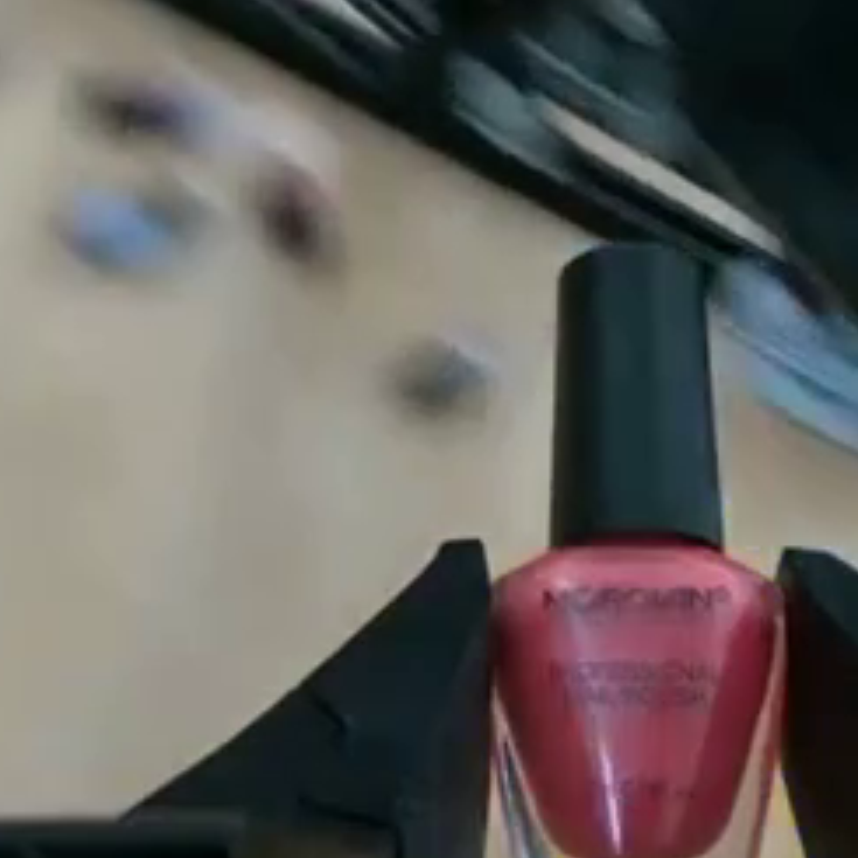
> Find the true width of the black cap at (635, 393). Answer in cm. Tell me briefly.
Maybe 1.5 cm.
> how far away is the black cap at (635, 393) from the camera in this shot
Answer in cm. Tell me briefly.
Depth: 10.6 cm.
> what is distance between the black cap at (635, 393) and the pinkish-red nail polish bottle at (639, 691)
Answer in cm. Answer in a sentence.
I get 2.9 cm.
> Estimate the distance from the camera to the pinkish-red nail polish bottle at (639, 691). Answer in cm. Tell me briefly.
Around 8.9 cm.
